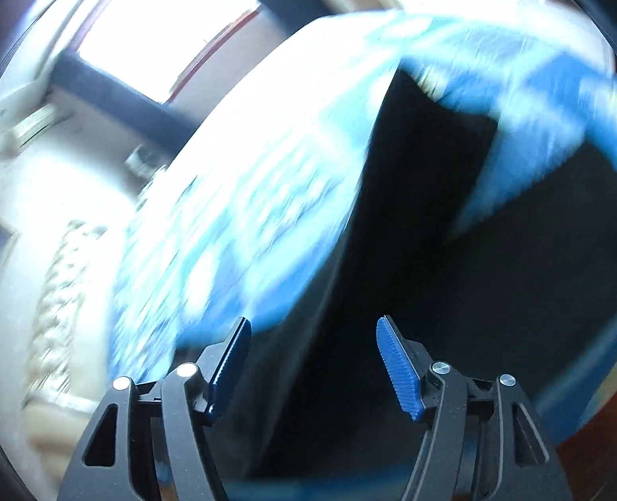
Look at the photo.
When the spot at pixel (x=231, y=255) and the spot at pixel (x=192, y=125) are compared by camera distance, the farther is the spot at pixel (x=192, y=125).
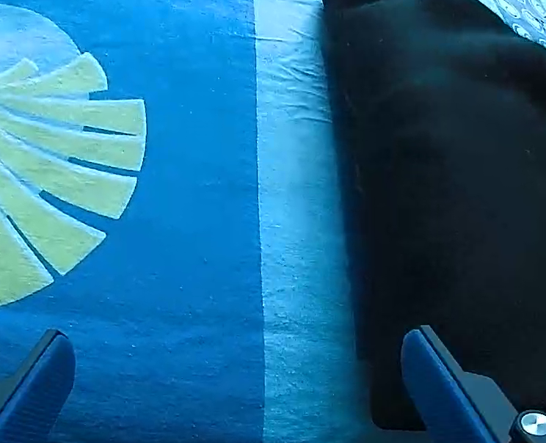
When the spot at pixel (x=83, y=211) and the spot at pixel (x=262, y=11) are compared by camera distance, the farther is the spot at pixel (x=262, y=11).
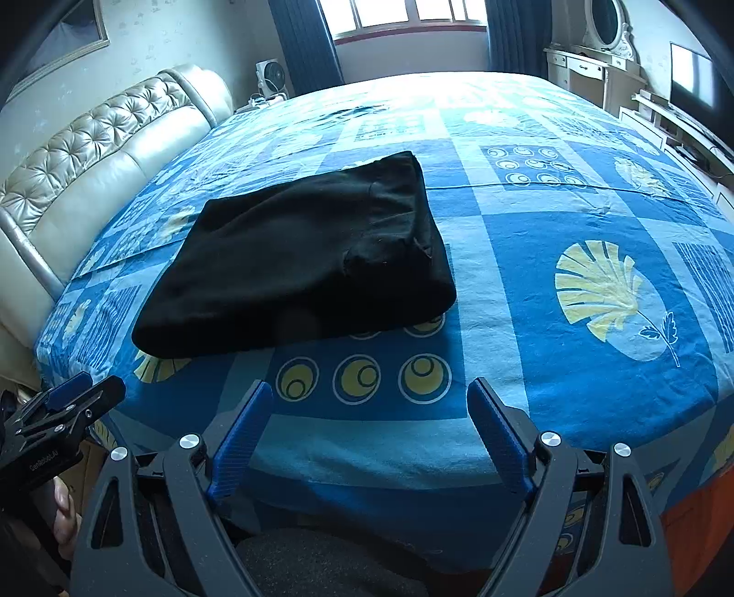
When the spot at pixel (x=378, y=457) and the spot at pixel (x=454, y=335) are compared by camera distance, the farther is the spot at pixel (x=454, y=335).
